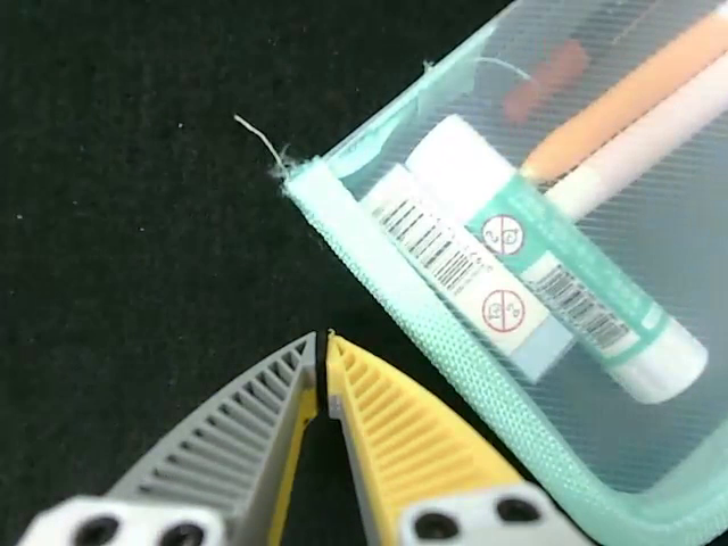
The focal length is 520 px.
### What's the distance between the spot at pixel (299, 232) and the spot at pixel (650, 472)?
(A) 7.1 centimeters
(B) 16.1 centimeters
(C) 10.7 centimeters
(C) 10.7 centimeters

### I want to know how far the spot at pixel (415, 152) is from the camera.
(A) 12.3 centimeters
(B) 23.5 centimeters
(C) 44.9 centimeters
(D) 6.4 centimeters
(A) 12.3 centimeters

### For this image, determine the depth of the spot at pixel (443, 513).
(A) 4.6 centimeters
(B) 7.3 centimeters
(B) 7.3 centimeters

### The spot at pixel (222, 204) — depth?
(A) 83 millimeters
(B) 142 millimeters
(B) 142 millimeters

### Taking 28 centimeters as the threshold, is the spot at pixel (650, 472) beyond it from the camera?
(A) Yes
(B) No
(B) No

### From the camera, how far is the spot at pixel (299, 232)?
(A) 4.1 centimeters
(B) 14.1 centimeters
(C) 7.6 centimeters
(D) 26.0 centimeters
(B) 14.1 centimeters

